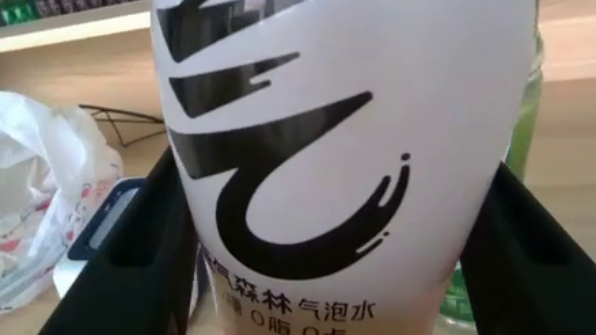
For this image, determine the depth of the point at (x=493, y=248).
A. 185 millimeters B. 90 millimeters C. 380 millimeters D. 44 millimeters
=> B. 90 millimeters
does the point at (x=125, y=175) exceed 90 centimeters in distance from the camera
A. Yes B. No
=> B. No
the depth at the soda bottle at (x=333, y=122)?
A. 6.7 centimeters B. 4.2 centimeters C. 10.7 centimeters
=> A. 6.7 centimeters
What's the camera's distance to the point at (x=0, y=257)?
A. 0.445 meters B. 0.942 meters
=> A. 0.445 meters
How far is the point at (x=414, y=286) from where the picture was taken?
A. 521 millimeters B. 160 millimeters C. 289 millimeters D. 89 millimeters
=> D. 89 millimeters
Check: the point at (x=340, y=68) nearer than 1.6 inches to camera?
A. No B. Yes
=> A. No
